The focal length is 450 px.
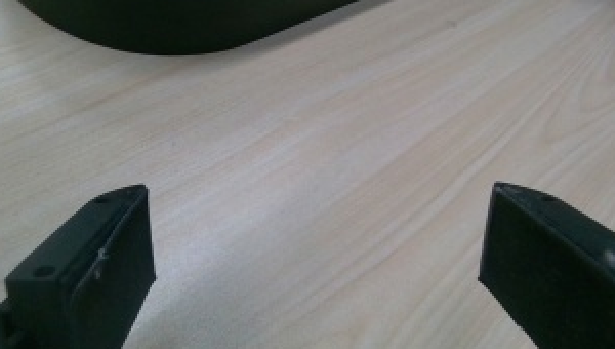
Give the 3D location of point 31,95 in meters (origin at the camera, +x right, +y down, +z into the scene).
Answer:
(-0.101, -0.029, 0.155)

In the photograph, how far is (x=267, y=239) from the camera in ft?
0.503

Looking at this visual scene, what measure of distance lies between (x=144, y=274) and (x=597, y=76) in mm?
275

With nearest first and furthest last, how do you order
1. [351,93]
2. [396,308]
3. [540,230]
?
[540,230], [396,308], [351,93]

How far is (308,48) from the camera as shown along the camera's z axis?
8.24 inches

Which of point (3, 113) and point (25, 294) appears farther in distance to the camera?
point (3, 113)

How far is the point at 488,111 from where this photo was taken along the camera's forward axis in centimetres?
22.2

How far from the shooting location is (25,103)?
6.00 inches

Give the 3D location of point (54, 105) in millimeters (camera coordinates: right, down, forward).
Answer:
(-92, -25, 155)

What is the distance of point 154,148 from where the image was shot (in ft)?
0.520

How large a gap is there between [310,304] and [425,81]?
0.128 m

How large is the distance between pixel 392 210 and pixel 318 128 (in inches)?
1.76

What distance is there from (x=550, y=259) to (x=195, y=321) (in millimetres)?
97

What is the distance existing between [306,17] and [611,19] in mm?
221

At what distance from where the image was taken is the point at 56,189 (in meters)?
0.140

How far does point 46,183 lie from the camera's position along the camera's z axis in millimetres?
140

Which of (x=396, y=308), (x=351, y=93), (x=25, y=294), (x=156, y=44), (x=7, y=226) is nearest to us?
(x=25, y=294)

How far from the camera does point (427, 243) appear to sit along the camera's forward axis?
171mm

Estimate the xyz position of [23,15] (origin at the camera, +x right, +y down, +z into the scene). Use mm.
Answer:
(-115, -64, 171)

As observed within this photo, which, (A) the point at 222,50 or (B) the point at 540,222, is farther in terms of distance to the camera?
(A) the point at 222,50

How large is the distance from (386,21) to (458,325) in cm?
15.5

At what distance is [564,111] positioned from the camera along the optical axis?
23.9 cm
